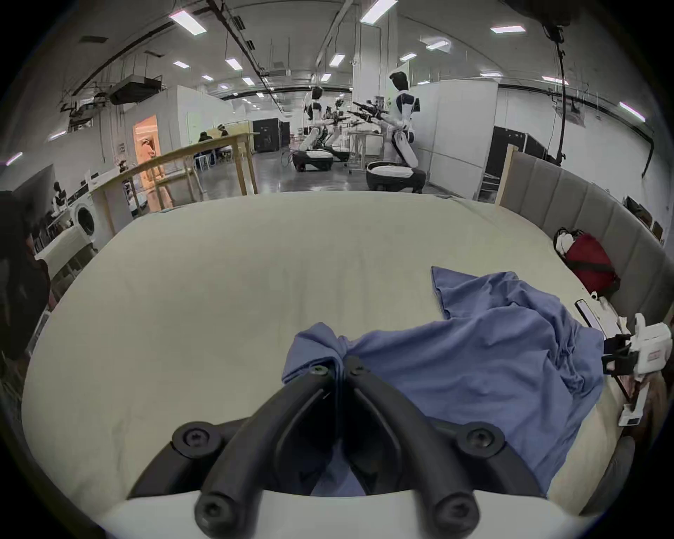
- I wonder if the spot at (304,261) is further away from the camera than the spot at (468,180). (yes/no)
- No
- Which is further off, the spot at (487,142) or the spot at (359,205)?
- The spot at (487,142)
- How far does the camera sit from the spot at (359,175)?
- 305.3 centimetres
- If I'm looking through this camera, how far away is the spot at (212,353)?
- 21.0 centimetres
